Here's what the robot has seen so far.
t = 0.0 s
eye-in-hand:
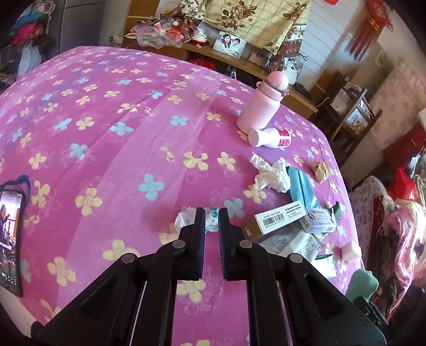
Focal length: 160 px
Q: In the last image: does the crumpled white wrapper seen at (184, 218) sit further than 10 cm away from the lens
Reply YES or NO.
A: YES
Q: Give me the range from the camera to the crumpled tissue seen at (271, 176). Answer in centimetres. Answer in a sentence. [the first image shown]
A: The camera is 28.4 cm from the crumpled tissue seen at (271, 176).
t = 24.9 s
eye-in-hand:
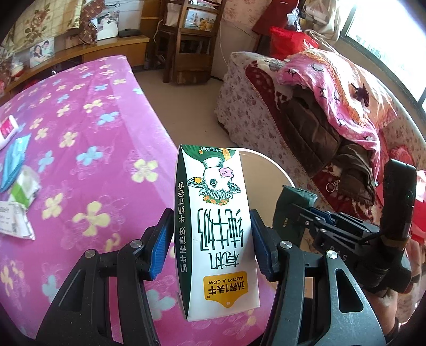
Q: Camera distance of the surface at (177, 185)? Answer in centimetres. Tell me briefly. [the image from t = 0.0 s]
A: Looks like 23.9 cm.
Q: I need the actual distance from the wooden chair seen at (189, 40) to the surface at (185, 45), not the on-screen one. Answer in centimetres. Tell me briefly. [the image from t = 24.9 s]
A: Estimated: 14.3 cm.
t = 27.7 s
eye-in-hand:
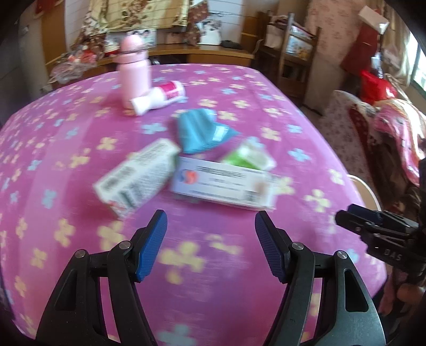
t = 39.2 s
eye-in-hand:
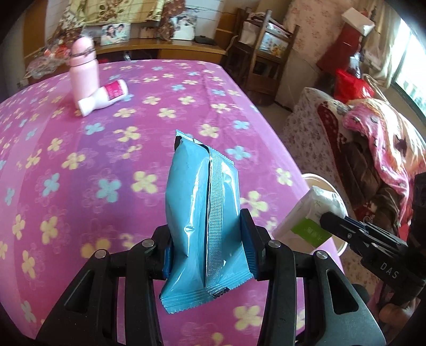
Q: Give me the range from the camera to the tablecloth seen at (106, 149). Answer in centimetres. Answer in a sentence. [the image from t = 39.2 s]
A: I'd say 22.7 cm.
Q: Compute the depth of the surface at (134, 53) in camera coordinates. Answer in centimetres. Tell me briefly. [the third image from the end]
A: 95.0 cm, roughly.
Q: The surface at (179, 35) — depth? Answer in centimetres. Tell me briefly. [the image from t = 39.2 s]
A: Around 107.7 cm.
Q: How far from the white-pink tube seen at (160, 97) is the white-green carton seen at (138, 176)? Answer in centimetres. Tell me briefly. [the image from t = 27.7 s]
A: Close to 21.3 cm.
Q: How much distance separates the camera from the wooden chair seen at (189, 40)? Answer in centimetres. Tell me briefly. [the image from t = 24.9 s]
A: 100.5 cm or so.
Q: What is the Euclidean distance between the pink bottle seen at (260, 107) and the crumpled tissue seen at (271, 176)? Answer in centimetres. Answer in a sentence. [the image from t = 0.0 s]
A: My estimate is 15.2 cm.
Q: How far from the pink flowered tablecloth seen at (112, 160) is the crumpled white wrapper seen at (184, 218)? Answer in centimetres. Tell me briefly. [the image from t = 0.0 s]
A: Estimated: 14.7 cm.
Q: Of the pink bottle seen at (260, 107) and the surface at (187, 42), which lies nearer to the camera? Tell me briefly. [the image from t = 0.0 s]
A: The pink bottle seen at (260, 107), it seems.
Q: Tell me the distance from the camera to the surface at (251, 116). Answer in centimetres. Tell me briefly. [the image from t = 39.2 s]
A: About 38.4 cm from the camera.
